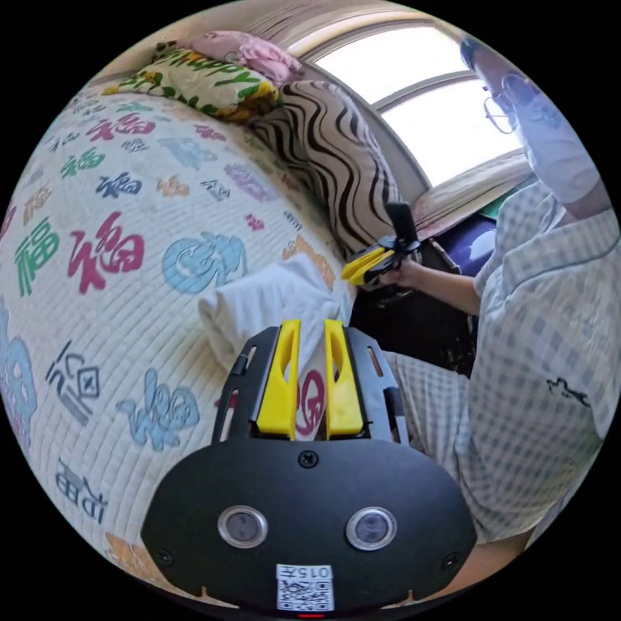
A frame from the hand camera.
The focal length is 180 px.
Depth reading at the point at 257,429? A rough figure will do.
The camera is 62 mm from the point at 257,429.
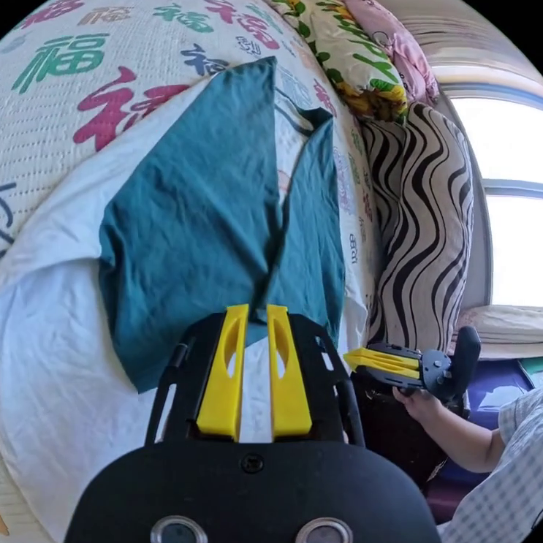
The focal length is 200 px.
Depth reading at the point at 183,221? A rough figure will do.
The camera is 148 mm from the point at 183,221.
